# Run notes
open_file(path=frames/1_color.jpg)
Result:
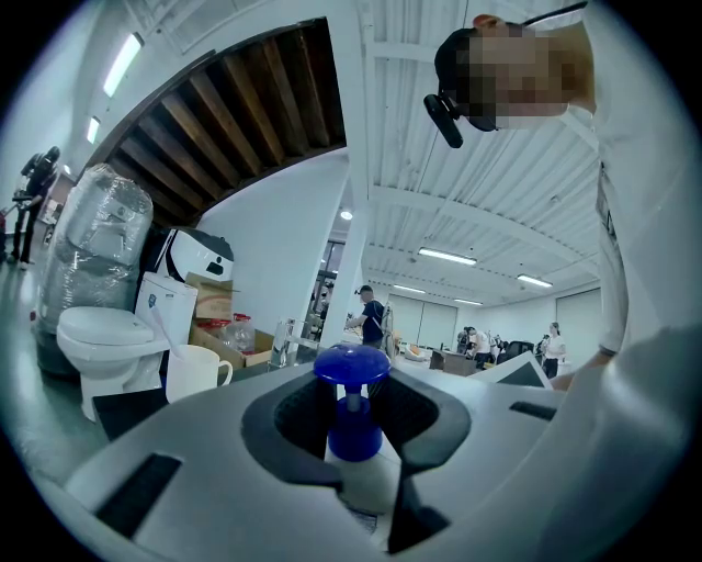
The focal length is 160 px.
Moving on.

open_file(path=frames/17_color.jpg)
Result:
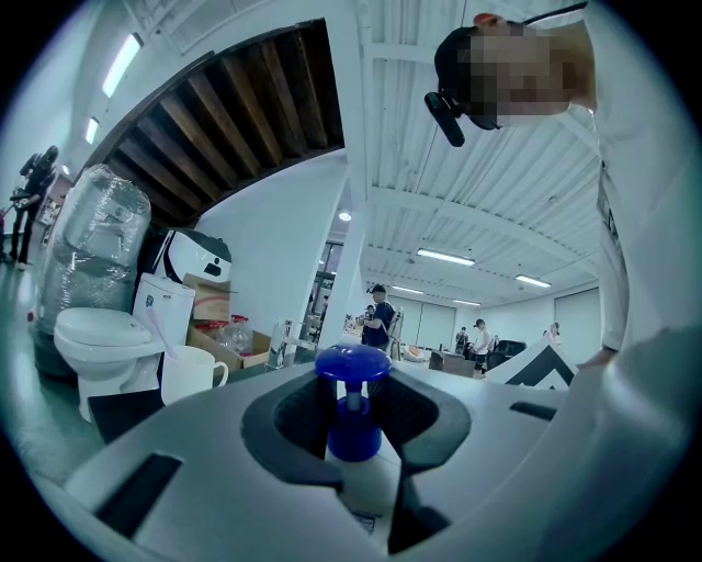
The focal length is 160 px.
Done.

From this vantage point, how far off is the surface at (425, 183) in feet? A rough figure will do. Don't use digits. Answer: Six feet
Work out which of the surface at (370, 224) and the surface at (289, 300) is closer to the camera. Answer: The surface at (289, 300)
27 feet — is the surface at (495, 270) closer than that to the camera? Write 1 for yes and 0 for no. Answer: 1
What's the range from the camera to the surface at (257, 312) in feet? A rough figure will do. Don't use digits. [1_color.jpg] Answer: Four feet
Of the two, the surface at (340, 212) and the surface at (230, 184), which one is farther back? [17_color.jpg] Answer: The surface at (340, 212)
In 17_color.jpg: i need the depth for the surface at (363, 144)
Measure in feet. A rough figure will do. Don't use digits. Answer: Four feet
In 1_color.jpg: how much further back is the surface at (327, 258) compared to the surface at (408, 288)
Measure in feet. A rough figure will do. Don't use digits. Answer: Five feet
